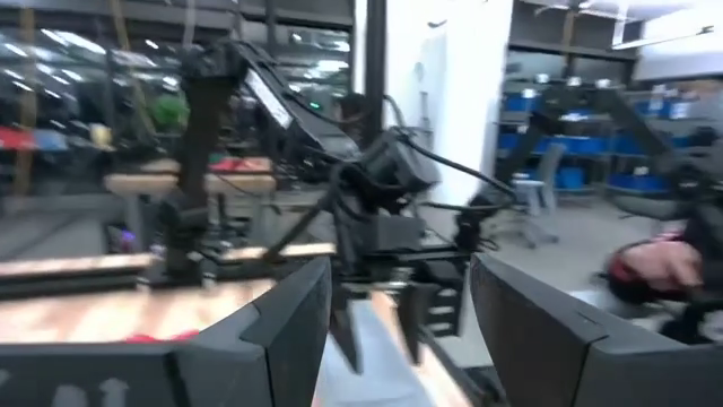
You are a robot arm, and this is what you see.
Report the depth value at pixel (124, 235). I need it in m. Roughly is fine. 2.26
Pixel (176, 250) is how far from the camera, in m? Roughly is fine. 0.66
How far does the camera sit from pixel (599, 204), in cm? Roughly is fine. 559
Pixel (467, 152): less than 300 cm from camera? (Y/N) N
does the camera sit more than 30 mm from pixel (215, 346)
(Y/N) Y
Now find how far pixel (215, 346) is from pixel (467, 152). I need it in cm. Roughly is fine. 513
